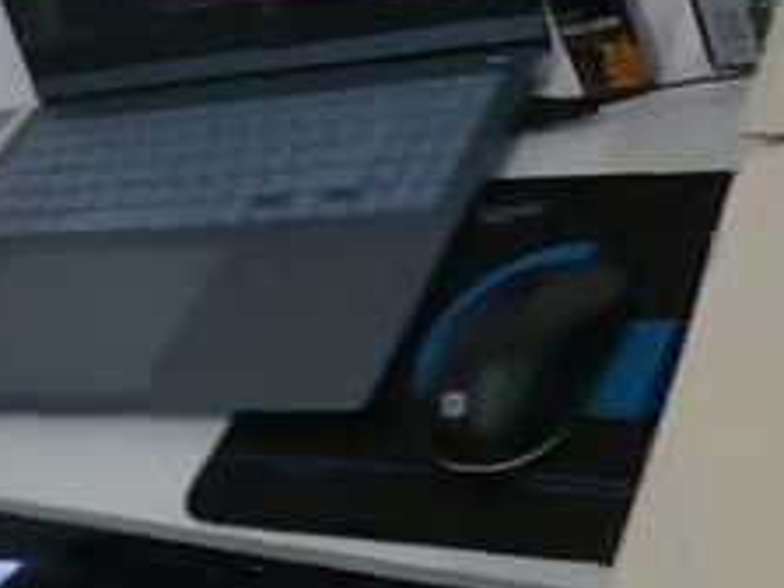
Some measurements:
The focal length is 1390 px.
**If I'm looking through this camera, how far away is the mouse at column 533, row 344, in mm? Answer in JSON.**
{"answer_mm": 504}

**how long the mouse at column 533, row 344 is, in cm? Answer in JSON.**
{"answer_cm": 9}

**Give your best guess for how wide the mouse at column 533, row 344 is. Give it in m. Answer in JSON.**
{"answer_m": 0.06}

